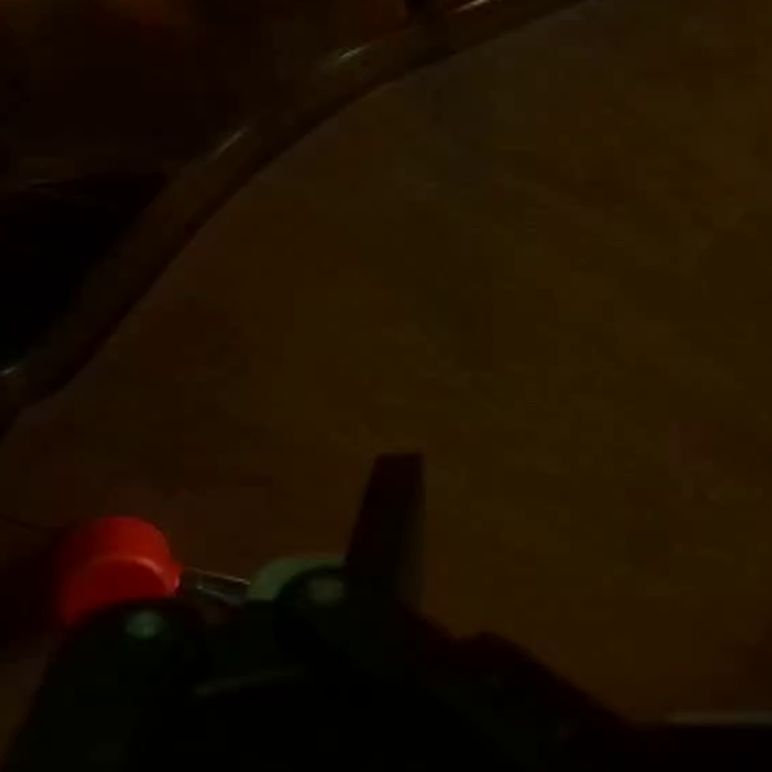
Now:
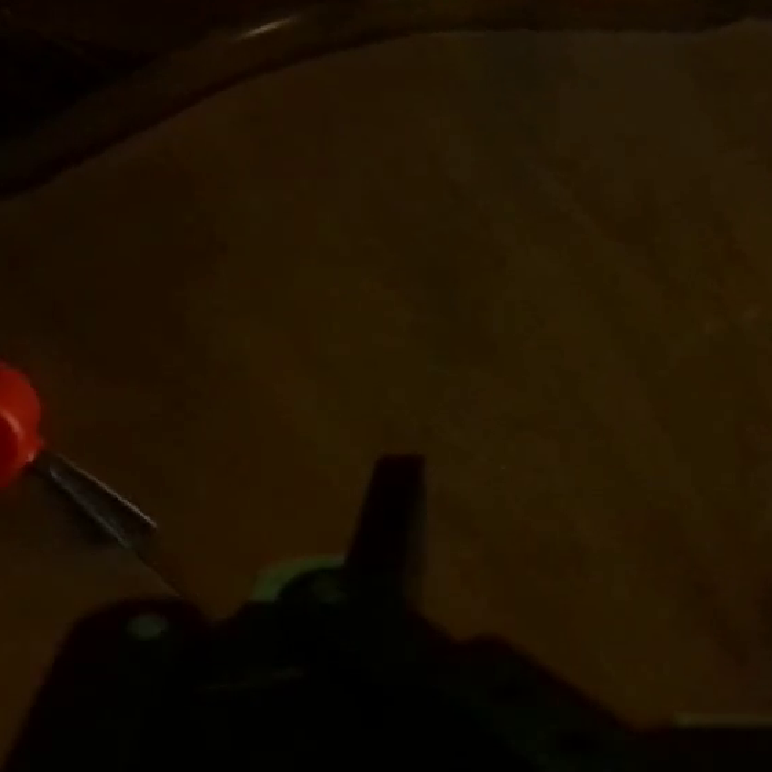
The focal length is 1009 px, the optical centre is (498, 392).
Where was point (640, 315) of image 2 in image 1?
[636, 258]
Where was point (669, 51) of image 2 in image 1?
[572, 23]
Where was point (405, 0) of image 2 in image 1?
[326, 81]
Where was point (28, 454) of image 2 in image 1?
[173, 582]
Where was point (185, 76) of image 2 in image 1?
[169, 224]
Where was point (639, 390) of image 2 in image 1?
[660, 320]
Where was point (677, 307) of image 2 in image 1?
[667, 237]
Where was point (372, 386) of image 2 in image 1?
[429, 410]
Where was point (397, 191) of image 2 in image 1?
[384, 243]
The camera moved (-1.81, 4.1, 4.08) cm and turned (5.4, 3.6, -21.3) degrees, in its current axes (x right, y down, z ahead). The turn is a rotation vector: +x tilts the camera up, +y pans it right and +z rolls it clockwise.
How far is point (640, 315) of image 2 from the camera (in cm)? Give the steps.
In image 1: (636, 258)
Lens distortion: small
Corrected for the turn = (636, 258) rotated by (-5.4, -3.6, 21.3) degrees = (594, 399)
Parallax in y = 399 − 315 = 84 px
Pixels from centre = 399 − 392 = 7 px
Depth = (focal length × move down − pixels from centre × move ahead) / parallax = (1009 × 4.1 − 7 × 4.08) / 84 = (4136.9 − 28.56) / 84 = 4108.34 / 84 = 48.9 cm
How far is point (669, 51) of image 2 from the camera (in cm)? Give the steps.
In image 1: (572, 23)
Lens distortion: small
Corrected for the turn = (572, 23) rotated by (-5.4, -3.6, 21.3) degrees = (616, 166)
Parallax in y = 166 − 51 = 115 px
Pixels from centre = 166 − 392 = -226 px
Depth = (focal length × move down − pixels from centre × move ahead) / parallax = (1009 × 4.1 − (-226) × 4.08) / 115 = (4136.9 − (-922.08)) / 115 = 5058.98 / 115 = 44.0 cm
